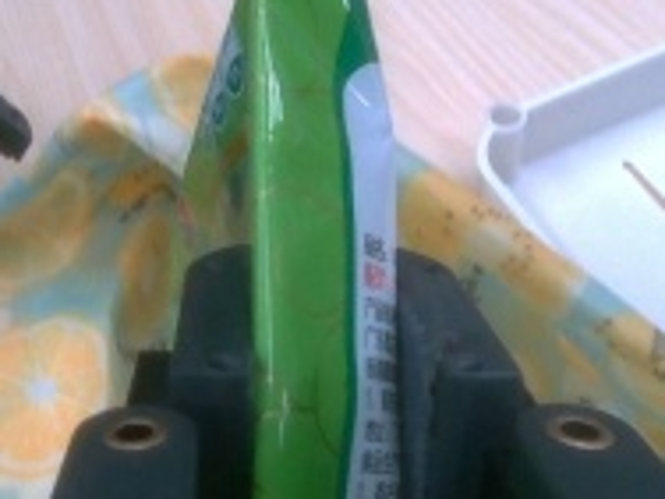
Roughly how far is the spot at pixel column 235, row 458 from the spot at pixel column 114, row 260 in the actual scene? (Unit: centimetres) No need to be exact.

That's roughly 18 centimetres.

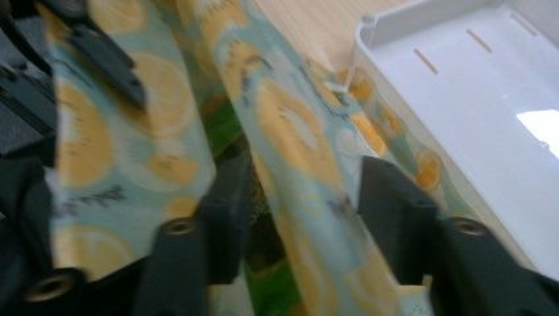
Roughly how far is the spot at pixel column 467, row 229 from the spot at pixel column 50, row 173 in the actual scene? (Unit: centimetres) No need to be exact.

That's roughly 41 centimetres.

